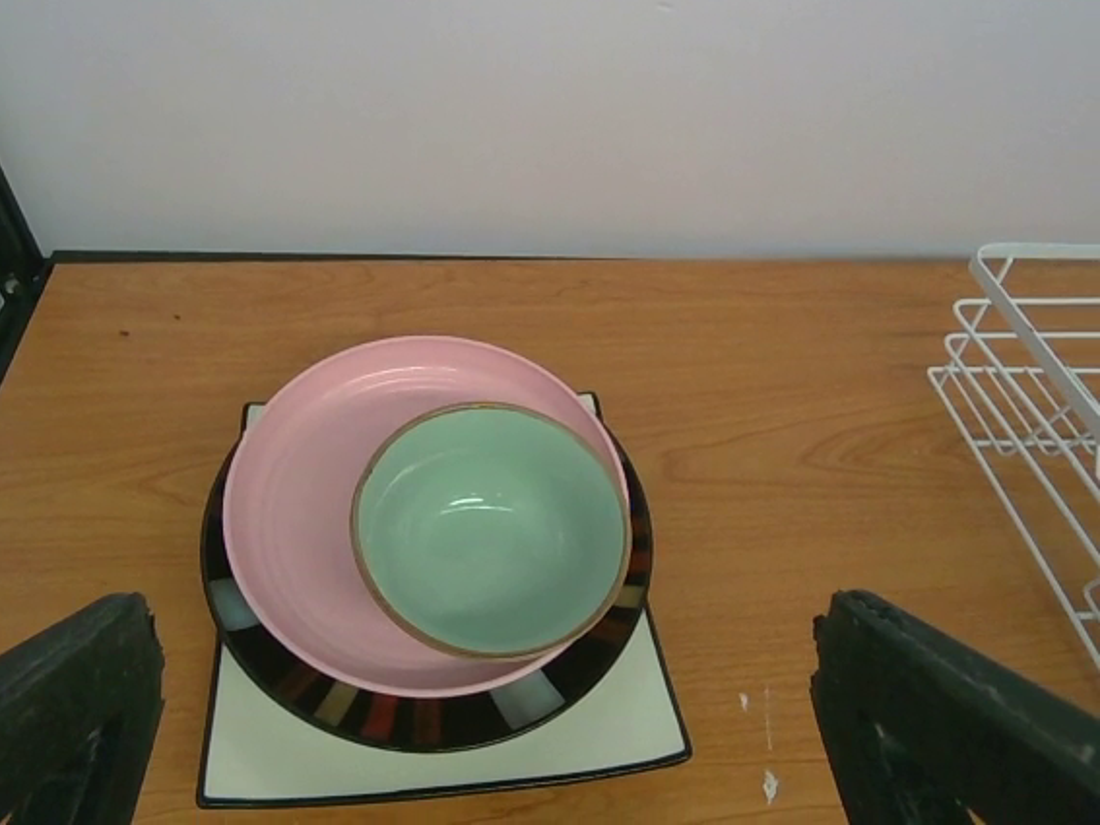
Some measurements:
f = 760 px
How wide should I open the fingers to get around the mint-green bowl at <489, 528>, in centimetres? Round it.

around 12 centimetres

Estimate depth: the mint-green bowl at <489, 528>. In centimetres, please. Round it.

around 36 centimetres

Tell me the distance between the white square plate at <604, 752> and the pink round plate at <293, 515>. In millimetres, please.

around 182 millimetres

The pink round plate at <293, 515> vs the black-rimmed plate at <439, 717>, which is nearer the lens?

the black-rimmed plate

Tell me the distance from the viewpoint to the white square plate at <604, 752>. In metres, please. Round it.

around 0.33 metres

